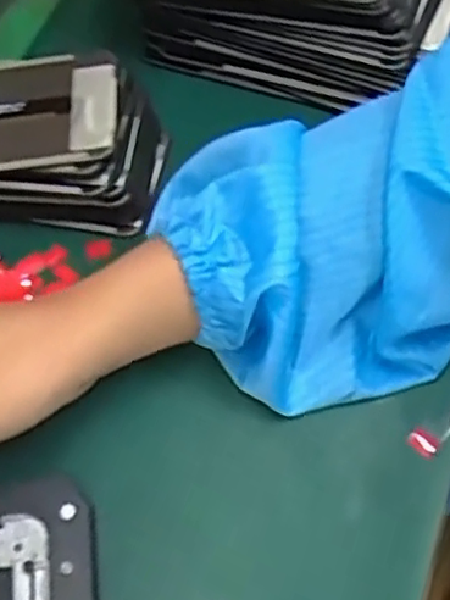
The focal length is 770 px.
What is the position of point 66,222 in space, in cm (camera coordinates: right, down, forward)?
(-8.6, -4.2, 41.4)

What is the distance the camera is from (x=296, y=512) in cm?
34.1

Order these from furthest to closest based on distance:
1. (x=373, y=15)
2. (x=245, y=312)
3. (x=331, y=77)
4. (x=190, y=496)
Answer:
(x=331, y=77) → (x=373, y=15) → (x=190, y=496) → (x=245, y=312)

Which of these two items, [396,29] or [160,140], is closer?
[396,29]

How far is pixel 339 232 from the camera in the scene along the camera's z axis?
32.9 centimetres

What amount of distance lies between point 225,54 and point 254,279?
194mm

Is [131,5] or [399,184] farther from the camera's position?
[131,5]

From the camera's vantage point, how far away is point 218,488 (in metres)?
0.346

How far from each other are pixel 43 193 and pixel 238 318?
0.141m

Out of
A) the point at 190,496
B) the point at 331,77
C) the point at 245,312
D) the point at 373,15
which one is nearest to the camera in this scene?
the point at 245,312

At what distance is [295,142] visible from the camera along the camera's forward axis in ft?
1.129

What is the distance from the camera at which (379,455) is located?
352mm

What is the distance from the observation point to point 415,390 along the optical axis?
0.365 meters

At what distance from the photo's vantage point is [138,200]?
412mm

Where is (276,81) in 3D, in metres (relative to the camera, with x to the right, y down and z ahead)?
(0.030, -0.128, 0.441)

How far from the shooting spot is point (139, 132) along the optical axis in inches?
16.18

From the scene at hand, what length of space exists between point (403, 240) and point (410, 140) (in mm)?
42

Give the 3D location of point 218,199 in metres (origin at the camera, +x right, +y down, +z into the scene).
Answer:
(-0.003, -0.043, 0.322)

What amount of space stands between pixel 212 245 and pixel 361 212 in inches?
2.59

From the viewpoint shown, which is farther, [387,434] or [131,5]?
[131,5]

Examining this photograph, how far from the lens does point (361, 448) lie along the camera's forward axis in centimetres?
35.3

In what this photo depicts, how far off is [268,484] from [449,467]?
0.081 metres

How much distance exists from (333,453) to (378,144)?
0.454ft
